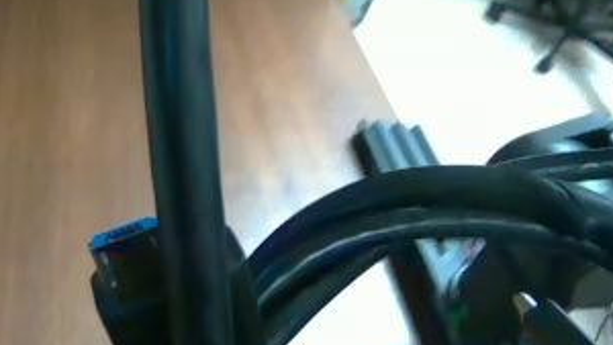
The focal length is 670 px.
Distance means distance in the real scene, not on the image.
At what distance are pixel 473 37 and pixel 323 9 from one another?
6.434ft

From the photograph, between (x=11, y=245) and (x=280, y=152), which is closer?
(x=11, y=245)

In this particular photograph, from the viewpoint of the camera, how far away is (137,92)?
0.558 m

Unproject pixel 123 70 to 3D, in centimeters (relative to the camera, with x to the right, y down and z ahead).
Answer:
(-16.2, -9.0, 57.3)

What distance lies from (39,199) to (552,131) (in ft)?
1.082

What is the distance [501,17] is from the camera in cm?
277.4

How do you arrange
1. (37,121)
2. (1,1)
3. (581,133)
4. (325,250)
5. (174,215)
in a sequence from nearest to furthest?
(174,215), (325,250), (581,133), (37,121), (1,1)

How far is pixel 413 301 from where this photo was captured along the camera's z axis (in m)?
0.482

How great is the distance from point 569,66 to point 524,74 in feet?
0.826

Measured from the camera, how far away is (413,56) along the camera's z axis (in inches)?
93.72

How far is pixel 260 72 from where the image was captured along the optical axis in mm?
629

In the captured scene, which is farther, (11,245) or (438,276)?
(438,276)

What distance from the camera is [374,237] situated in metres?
0.116

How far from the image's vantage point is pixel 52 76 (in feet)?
1.778

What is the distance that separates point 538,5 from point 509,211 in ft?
9.897

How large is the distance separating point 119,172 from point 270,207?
0.117 m

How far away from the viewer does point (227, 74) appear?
2.009 ft

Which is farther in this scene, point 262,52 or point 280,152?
point 262,52

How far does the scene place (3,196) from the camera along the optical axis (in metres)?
0.439

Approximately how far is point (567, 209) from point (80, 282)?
0.351 metres

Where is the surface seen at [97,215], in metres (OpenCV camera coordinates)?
(-0.147, 0.030, 0.452)

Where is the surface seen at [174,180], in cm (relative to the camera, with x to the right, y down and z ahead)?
(-1.4, 0.1, 6.9)

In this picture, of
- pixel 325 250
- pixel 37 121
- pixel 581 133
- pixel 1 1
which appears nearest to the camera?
pixel 325 250
